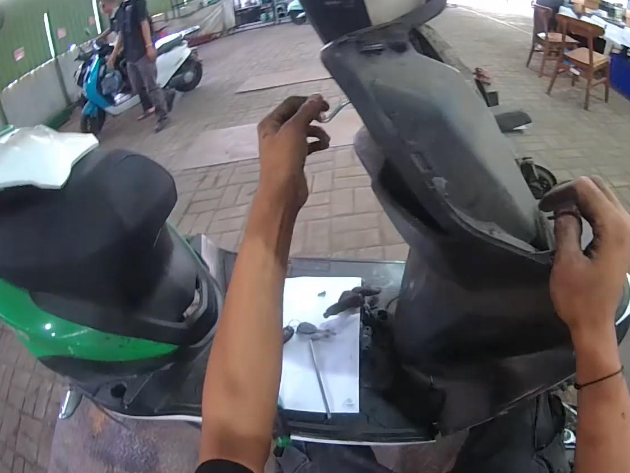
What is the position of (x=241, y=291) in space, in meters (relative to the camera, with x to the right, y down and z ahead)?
(-0.074, 0.053, 0.333)

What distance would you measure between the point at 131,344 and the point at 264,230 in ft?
1.33

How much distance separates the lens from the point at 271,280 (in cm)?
34.7

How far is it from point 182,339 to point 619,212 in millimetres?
671

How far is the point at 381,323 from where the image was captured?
25.42 inches

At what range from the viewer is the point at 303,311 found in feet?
2.16

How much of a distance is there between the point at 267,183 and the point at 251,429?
0.799ft

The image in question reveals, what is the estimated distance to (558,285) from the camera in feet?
0.66

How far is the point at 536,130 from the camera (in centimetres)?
183.8

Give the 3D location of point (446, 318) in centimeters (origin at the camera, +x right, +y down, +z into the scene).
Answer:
(17.2, 11.2, 42.7)

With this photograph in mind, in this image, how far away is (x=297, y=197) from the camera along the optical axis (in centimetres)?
37.0

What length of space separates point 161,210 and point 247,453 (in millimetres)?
432

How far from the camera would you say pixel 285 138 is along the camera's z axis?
1.166ft

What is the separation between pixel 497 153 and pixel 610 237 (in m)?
0.11

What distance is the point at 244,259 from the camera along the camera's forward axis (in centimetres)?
34.3

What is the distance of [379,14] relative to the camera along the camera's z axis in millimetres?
236

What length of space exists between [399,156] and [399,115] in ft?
0.10

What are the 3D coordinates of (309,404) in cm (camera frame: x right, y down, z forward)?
(-2.0, 27.3, 52.1)
